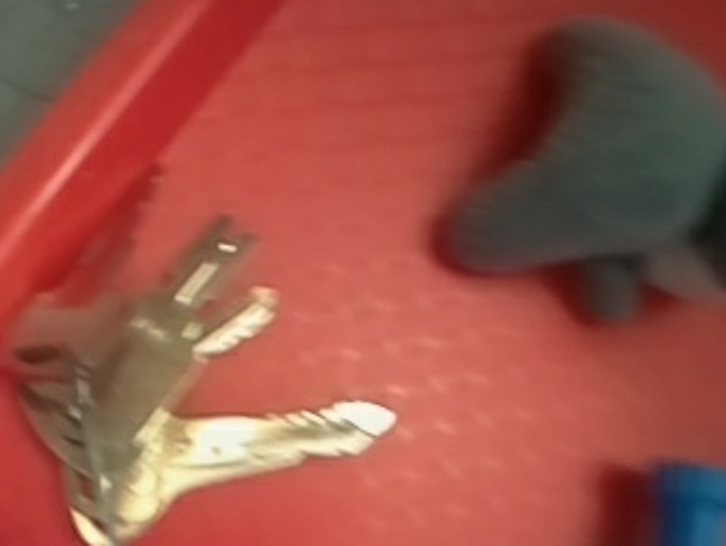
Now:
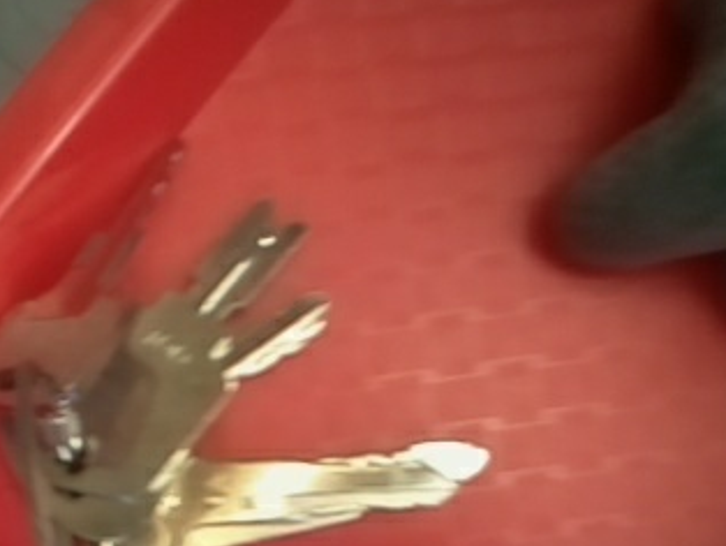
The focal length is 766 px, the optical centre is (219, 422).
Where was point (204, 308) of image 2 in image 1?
[178, 299]
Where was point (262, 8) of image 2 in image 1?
[223, 58]
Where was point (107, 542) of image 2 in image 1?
[105, 480]
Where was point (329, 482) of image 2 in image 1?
[275, 434]
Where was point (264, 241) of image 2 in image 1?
[225, 247]
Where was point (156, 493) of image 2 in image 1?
[142, 442]
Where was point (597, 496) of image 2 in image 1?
[474, 444]
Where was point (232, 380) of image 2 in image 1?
[201, 356]
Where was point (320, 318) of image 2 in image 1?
[267, 307]
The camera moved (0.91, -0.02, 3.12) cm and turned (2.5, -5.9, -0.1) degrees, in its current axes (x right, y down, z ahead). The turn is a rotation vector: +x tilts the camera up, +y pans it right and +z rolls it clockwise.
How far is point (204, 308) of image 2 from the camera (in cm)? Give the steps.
In image 1: (178, 299)
Lens distortion: small
Corrected for the turn = (178, 299) rotated by (-2.5, 5.9, 0.1) degrees = (257, 333)
Parallax in x = 257 − 204 = 53 px
Pixels from centre = 257 − 219 = 38 px
Depth = (focal length × move right − pixels from centre × move ahead) / parallax = (766 × 0.91 − 38 × 3.12) / 53 = (697.06 − 118.56) / 53 = 578.5 / 53 = 10.9 cm
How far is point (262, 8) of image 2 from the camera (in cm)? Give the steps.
In image 1: (223, 58)
Lens distortion: too large to triangulate
Depth ≈ 11.1 cm
